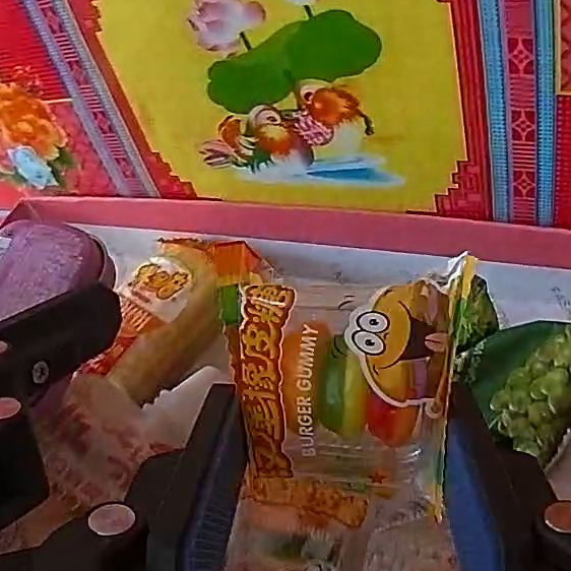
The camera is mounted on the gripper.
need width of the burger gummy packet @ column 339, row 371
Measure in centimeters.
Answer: 3.8 centimeters, roughly.
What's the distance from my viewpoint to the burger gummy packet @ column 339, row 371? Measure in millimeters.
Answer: 105 millimeters, roughly.
